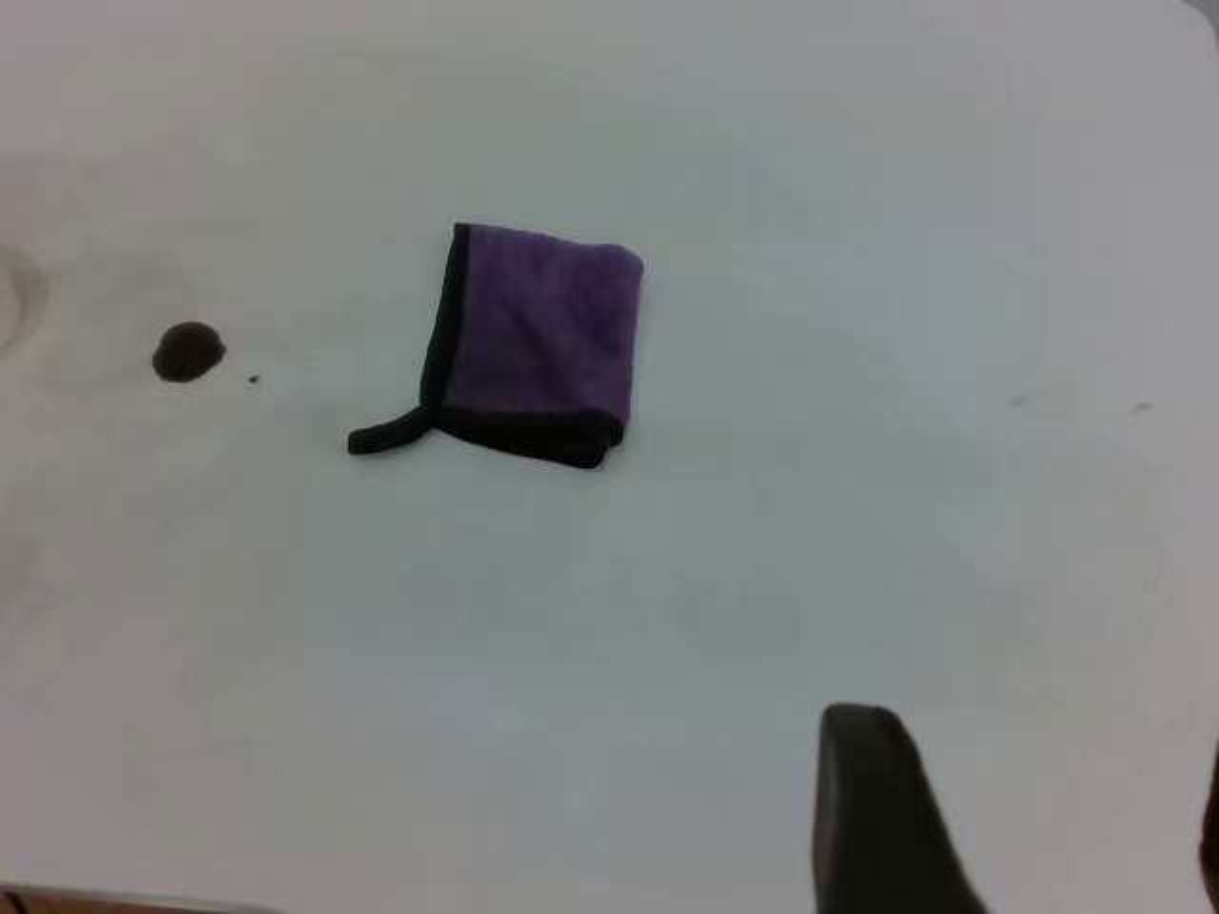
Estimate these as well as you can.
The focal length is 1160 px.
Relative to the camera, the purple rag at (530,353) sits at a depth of 57.2 centimeters.
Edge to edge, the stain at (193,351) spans 3.4 centimeters.
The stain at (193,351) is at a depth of 58.4 centimeters.
